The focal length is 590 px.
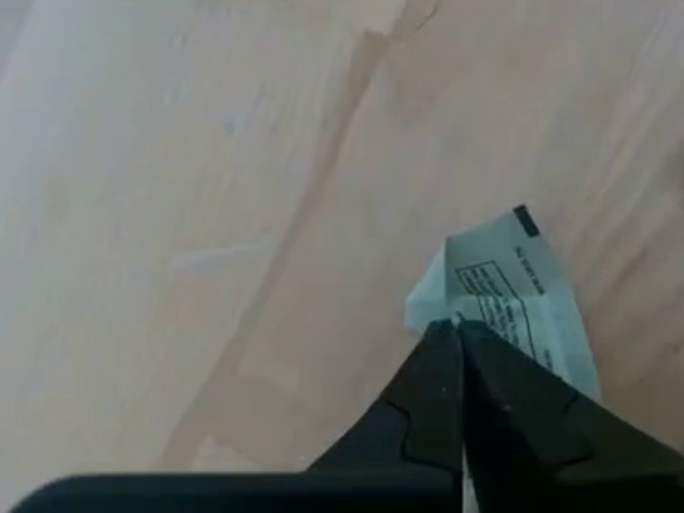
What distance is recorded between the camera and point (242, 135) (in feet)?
0.431

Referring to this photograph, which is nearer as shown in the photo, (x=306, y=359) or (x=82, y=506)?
(x=82, y=506)

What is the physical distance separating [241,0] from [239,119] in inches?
1.08

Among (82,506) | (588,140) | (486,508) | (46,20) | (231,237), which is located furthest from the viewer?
(46,20)

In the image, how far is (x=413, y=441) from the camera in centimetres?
6.4

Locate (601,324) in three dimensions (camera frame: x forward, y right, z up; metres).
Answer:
(0.105, 0.048, -0.013)

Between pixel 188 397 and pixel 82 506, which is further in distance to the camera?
pixel 188 397

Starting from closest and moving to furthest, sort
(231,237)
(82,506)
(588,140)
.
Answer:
1. (82,506)
2. (588,140)
3. (231,237)

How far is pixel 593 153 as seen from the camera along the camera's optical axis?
0.107 meters

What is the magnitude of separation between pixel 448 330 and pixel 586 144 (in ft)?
0.146

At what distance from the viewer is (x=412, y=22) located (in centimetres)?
12.0

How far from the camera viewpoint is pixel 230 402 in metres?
0.128

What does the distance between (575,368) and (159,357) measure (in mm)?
88

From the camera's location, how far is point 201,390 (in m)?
0.131

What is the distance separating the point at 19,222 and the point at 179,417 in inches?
2.48

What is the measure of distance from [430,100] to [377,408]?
0.069 metres

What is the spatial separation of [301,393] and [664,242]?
7.6 centimetres

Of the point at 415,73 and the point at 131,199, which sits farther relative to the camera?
the point at 131,199

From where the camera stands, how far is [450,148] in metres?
0.116

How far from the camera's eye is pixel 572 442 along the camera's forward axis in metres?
0.062

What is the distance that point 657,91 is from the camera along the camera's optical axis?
10.4cm

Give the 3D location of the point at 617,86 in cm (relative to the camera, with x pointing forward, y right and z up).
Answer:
(10.6, 5.2, 3.2)

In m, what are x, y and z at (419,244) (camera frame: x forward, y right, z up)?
(0.117, 0.016, 0.002)
